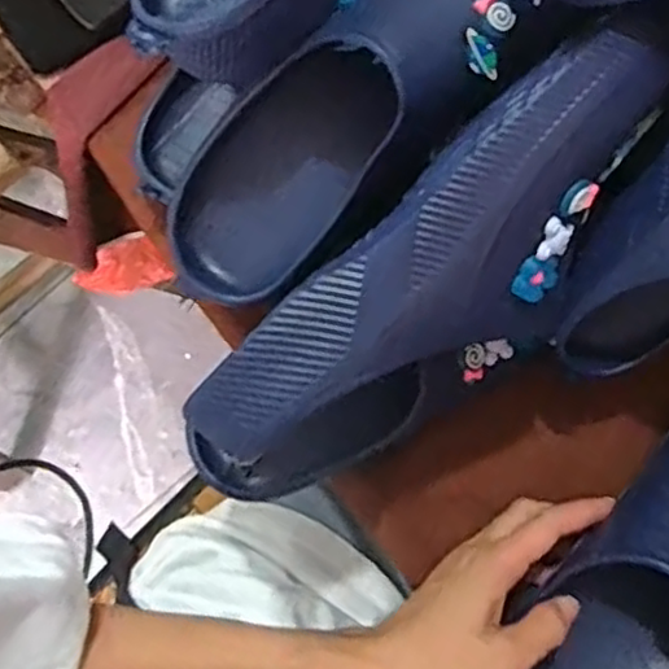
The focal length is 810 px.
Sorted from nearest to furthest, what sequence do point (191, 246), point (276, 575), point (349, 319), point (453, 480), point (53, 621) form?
point (349, 319)
point (53, 621)
point (191, 246)
point (453, 480)
point (276, 575)

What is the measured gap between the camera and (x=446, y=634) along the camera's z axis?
0.424 m

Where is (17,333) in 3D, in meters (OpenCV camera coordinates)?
(-0.465, -0.009, 1.286)

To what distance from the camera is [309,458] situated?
1.608 ft

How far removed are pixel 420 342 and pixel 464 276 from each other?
36mm

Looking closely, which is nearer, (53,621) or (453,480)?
(53,621)

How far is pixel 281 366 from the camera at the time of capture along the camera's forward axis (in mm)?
359

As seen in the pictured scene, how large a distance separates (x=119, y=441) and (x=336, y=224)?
0.908 m

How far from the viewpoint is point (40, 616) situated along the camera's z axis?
1.272 feet

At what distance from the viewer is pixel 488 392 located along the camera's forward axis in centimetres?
51.6

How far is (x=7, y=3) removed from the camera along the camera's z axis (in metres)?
0.586

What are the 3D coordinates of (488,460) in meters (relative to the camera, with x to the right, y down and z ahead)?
(0.100, 0.079, 0.524)

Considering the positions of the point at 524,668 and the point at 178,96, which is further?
the point at 178,96

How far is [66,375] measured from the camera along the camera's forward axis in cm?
127.9

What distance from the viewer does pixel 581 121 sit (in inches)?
12.68

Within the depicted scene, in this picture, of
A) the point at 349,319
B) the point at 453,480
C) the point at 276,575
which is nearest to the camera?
the point at 349,319

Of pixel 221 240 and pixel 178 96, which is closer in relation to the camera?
pixel 221 240

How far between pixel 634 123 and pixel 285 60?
0.569 ft

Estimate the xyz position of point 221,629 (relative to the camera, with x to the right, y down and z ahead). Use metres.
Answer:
(-0.053, 0.144, 0.437)

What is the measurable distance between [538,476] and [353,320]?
0.233 meters

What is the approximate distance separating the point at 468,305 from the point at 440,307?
0.60 inches

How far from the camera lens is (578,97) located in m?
0.319

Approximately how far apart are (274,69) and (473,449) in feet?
0.881
